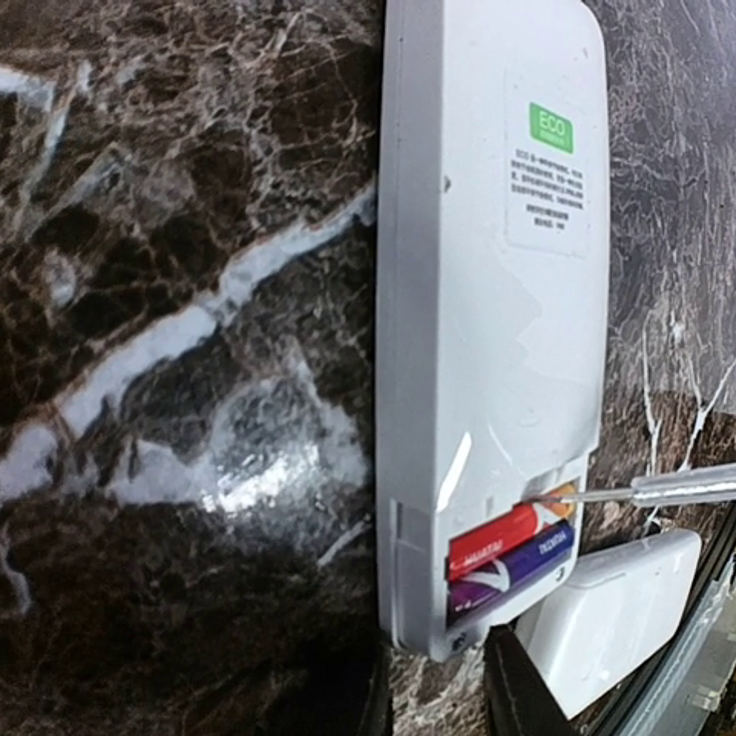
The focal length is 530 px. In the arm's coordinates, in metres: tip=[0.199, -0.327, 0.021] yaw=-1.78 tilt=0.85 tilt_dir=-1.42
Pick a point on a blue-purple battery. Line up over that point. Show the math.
Blue-purple battery: pixel (482, 586)
Where the gripper would land: (405, 629)
Offset right in the picture ≈ 0.006 m
Offset up in the picture ≈ 0.014 m
Picture right, in the arm's axes = (cos(yaw), sin(yaw)) = (cos(-1.78), sin(-1.78)) = (-0.208, -0.978)
Picture up, in the arm's axes = (-sin(yaw), cos(yaw)) = (0.978, -0.208)
Move = offset right × picture right + offset up × picture up = 0.006 × (-0.208, -0.978) + 0.014 × (0.978, -0.208) = (0.012, -0.009) m
Goal = tip + move = (0.199, -0.327) + (0.012, -0.009) = (0.211, -0.336) m
Distance to move = √(0.012² + (-0.009)²) = 0.015 m
Lined up before moving (within 0.02 m)? 0.015 < 0.02, so yes
